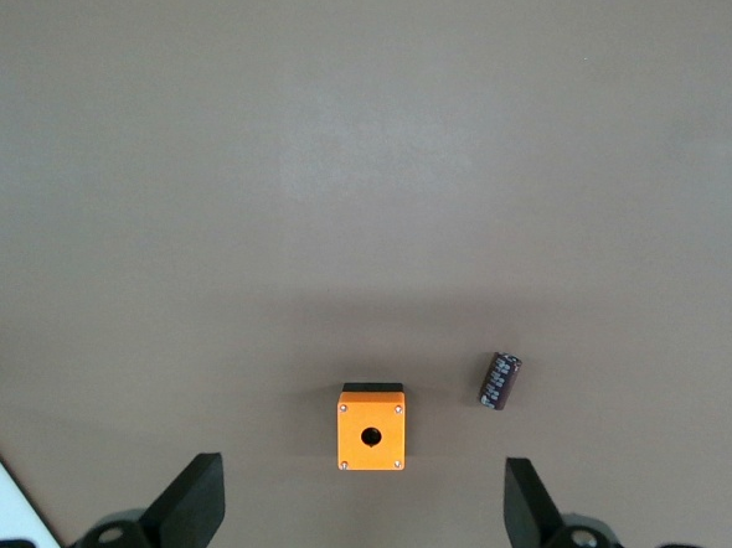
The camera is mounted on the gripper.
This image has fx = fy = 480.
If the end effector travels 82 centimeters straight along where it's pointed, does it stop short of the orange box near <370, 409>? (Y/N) N
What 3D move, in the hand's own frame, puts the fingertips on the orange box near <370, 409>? left 1.8 centimeters, down 10.3 centimeters, forward 33.8 centimeters
